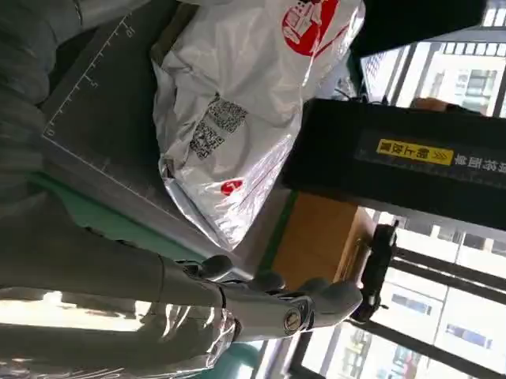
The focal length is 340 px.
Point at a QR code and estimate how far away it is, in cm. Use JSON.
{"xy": [205, 142], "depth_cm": 27.3}
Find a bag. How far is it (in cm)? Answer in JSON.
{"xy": [258, 49], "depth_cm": 27.8}
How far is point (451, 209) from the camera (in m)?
0.40
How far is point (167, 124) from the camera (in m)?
0.26
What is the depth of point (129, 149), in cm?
26.6
